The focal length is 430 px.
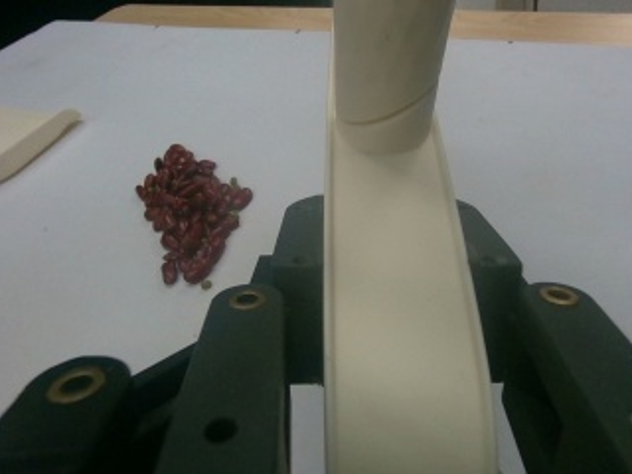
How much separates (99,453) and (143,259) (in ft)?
0.713

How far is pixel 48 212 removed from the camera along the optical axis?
310 mm

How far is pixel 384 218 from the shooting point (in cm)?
8.2

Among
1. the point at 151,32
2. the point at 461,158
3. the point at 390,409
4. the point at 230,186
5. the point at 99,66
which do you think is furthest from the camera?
the point at 151,32

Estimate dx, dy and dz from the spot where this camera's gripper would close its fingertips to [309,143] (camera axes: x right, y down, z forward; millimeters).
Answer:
(-21, -71, 184)

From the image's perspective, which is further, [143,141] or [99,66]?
[99,66]

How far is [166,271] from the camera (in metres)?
0.241

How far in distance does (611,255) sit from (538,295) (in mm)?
149

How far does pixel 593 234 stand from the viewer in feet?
0.636

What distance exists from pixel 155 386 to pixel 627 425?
64 millimetres

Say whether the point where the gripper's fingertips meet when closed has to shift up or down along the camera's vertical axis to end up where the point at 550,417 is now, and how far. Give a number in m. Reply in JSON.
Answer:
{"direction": "down", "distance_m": 0.021}

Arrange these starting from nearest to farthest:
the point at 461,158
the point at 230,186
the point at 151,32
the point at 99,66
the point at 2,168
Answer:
the point at 461,158
the point at 230,186
the point at 2,168
the point at 99,66
the point at 151,32

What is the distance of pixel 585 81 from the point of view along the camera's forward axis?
27.2 centimetres

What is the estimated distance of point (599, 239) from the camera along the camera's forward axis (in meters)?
0.191

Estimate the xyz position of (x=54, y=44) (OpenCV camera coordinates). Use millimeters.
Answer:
(-320, -237, 549)

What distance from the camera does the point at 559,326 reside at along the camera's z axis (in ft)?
0.204

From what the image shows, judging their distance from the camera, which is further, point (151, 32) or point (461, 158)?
point (151, 32)

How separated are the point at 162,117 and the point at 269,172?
13.9 cm

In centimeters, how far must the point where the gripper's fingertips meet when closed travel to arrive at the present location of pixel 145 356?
14.8

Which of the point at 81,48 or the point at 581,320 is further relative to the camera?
the point at 81,48

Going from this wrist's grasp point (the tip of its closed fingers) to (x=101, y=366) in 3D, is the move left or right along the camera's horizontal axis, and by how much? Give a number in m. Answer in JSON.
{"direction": "left", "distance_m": 0.048}

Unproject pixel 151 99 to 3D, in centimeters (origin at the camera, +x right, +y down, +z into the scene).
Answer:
(-14.5, -12.2, 39.2)

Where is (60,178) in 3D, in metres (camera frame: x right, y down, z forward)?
(-0.191, -0.044, 0.336)

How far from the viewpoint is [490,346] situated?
3.07 inches

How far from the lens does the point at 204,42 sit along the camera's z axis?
454 millimetres

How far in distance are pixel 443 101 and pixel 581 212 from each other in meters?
0.128

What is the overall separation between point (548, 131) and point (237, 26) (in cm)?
39.2
